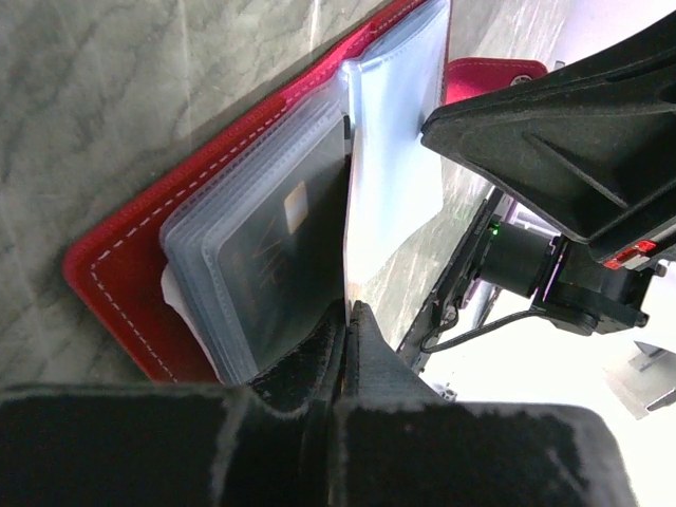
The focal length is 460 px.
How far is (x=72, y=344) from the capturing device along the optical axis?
87 mm

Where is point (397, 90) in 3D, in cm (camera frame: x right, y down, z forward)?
(2.0, -5.3, 14.7)

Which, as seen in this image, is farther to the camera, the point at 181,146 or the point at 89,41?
the point at 181,146

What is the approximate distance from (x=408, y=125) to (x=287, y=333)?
0.279ft

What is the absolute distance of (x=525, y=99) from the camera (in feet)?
0.51

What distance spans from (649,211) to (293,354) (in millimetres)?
142

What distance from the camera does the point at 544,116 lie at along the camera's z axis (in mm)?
150

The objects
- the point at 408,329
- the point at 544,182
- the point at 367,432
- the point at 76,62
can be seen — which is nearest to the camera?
the point at 367,432

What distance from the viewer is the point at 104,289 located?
8.1 cm

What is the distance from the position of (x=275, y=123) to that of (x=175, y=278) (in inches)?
1.65

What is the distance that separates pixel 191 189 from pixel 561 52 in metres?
0.58

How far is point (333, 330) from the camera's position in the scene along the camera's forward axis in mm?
112

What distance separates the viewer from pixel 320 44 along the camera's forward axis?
0.12 meters

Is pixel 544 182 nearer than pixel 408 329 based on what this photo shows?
Yes

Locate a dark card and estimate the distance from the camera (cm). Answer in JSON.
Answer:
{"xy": [274, 243], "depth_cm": 10.6}

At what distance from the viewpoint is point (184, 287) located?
0.298ft

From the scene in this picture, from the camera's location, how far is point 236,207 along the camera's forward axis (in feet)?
0.30

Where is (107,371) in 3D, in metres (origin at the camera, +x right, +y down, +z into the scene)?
(-0.047, 0.024, 0.097)
